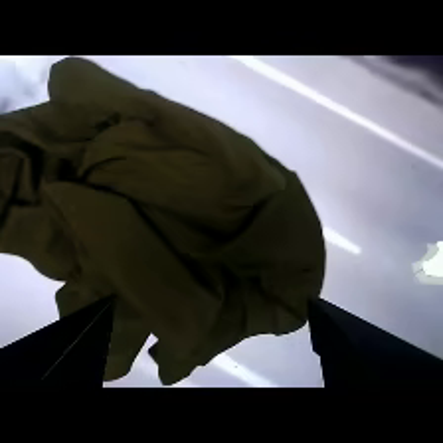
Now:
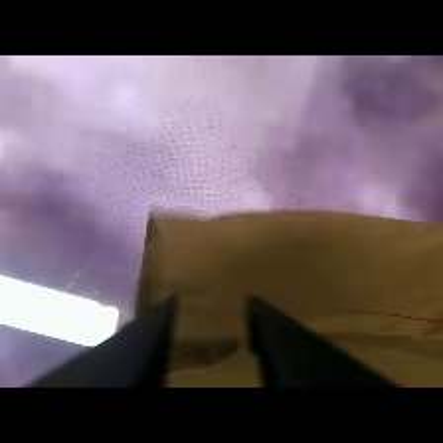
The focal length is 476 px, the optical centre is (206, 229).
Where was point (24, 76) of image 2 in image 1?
out of view
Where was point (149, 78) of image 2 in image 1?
out of view
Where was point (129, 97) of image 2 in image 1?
out of view
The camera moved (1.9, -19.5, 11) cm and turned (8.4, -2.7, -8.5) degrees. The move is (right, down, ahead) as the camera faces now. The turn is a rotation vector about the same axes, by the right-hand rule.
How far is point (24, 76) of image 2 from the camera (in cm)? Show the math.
Match in image 1: out of view, so can't triangulate
Depth by eye ≈ 26.3 cm
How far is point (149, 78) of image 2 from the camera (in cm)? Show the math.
Match in image 1: out of view, so can't triangulate
Depth by eye ≈ 26.9 cm
